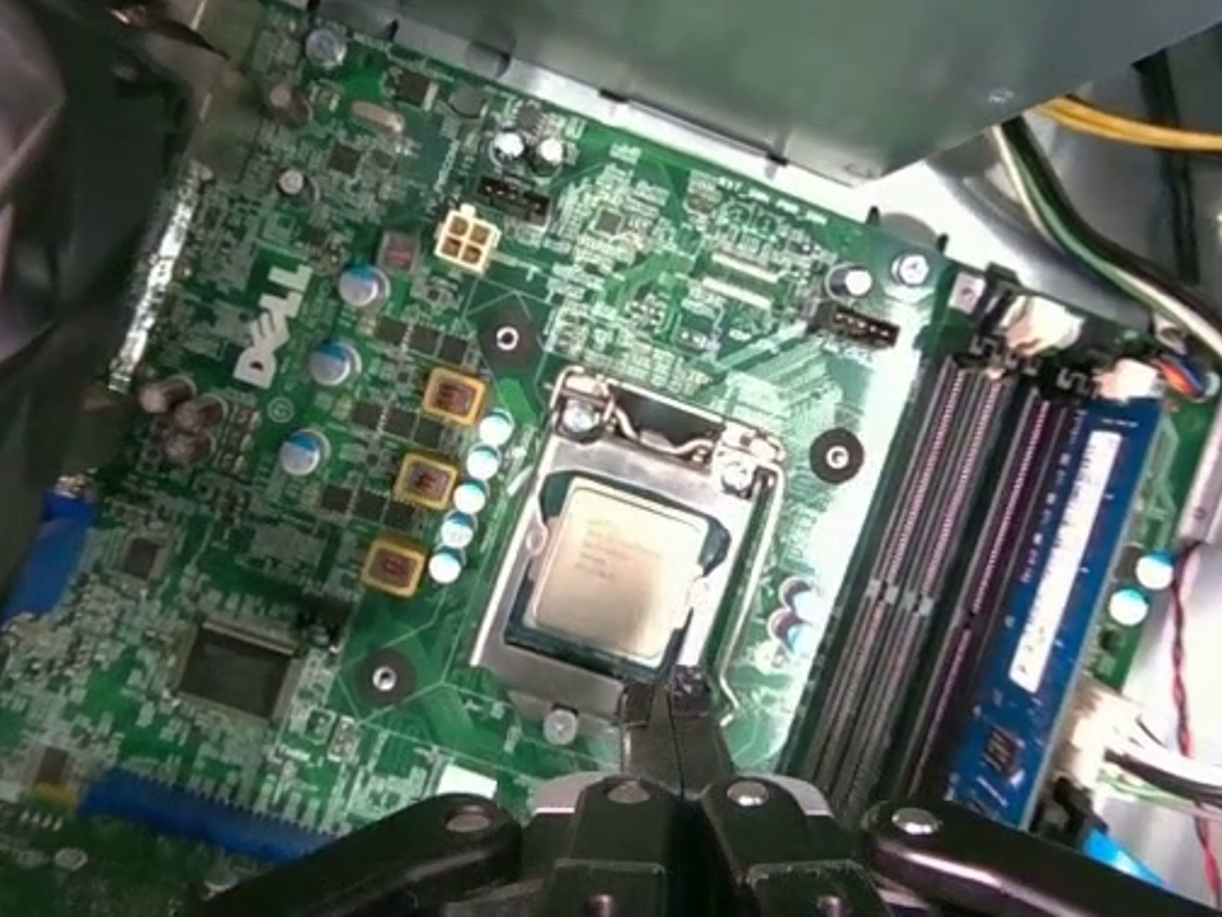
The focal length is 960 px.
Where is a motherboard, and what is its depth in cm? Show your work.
Pixel: (524, 408)
Opposite edges: (115, 399), (1047, 745)
Apparent size = √((1047 - 115)² + (745 - 399)²) = 994 px
True size ≈ 19.2 cm
Depth = focal length · true size / apparent size = 960 · 19.2 / 994 = 18.5 cm
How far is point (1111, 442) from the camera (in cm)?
18.9
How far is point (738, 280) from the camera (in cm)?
20.6
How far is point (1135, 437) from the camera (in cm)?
18.5
